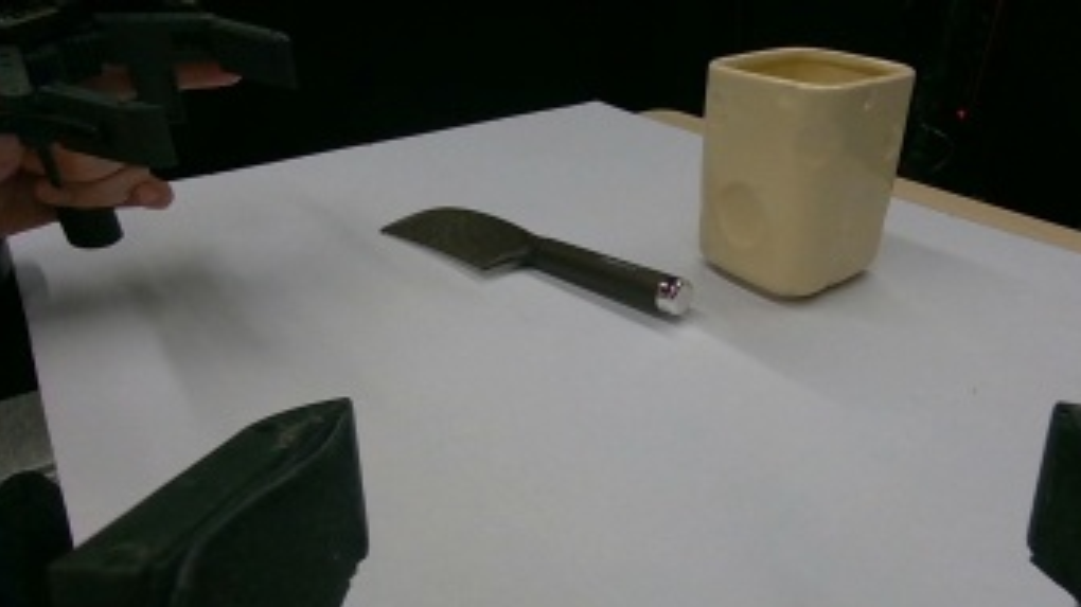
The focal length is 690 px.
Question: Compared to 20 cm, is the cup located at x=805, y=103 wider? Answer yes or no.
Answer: no

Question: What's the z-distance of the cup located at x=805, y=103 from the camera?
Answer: around 30.4 cm

